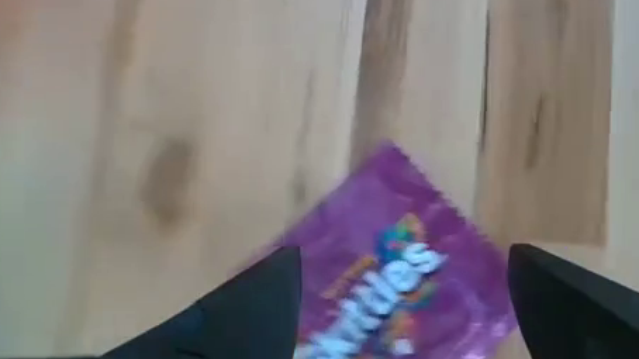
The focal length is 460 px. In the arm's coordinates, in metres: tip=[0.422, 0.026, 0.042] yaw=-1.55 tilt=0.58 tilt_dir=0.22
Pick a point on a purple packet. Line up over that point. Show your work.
Purple packet: at (407, 317)
Where the gripper would land: (419, 268)
Offset right in the image ≈ -0.004 m
Offset up in the image ≈ -0.015 m
Image right, in the arm's axes = (cos(yaw), sin(yaw)) = (cos(-1.55), sin(-1.55)) = (0.021, -1.000)
Image up, in the arm's axes = (-sin(yaw), cos(yaw)) = (1.000, 0.021)
Move = offset right × image right + offset up × image up = -0.004 × (0.021, -1.000) + (-0.015) × (1.000, 0.021) = (-0.015, 0.004) m
New position = tip + move = (0.422, 0.026) + (-0.015, 0.004) = (0.407, 0.030) m
Length of the move = √((-0.015)² + 0.004²) = 0.016 m
Already lined up (within 0.02 m)? 0.016 < 0.02, so yes
